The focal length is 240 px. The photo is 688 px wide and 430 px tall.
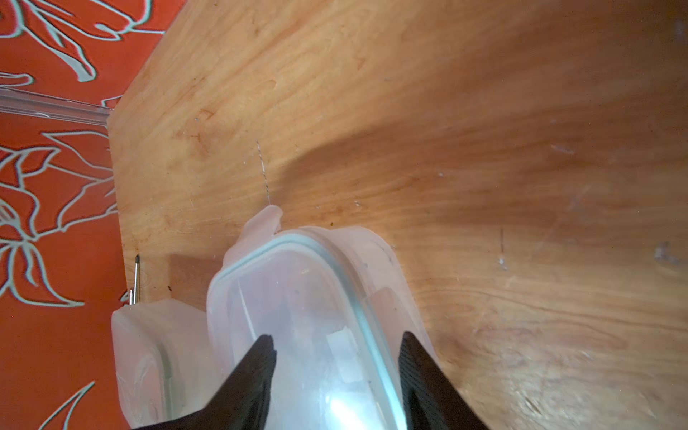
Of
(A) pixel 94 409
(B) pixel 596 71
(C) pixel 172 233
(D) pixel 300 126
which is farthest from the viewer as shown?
(A) pixel 94 409

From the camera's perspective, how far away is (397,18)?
0.484 feet

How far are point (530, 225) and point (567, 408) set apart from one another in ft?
0.266

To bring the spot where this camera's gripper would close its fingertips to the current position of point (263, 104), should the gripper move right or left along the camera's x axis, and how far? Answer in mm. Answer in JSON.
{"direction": "left", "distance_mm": 70}

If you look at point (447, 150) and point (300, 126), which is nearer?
point (447, 150)

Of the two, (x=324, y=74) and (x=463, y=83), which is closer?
(x=463, y=83)

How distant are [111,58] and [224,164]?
36.6 cm

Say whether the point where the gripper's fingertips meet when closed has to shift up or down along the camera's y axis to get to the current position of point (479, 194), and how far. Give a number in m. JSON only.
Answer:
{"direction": "up", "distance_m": 0.058}

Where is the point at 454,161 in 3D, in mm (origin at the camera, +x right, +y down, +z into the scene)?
(66, -25, 134)

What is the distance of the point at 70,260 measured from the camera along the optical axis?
52.1 centimetres

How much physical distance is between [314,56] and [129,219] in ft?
1.789

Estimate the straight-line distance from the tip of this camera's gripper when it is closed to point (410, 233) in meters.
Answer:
0.082

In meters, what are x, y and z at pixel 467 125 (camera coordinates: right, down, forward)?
(0.070, -0.042, 0.129)

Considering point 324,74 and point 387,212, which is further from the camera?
point 324,74

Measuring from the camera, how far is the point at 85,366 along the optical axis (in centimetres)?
52.5

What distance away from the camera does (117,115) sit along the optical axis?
1.665ft

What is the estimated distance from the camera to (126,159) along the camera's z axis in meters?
0.491

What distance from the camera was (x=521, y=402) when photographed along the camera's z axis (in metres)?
0.123

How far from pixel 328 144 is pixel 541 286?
0.492 feet

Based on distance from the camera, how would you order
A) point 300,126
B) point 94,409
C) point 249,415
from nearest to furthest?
point 249,415 → point 300,126 → point 94,409

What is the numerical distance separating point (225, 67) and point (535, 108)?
0.278 meters

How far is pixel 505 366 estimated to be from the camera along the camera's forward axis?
12.6cm

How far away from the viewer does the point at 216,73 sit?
0.272 metres

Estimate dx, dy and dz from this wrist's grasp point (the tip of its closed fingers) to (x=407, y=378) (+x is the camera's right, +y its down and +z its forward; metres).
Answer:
(0.025, 0.005, -0.010)

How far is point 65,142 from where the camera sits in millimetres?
532

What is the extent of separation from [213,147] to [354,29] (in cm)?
20.6

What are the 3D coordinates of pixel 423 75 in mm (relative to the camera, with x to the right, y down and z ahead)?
(51, -73, 141)
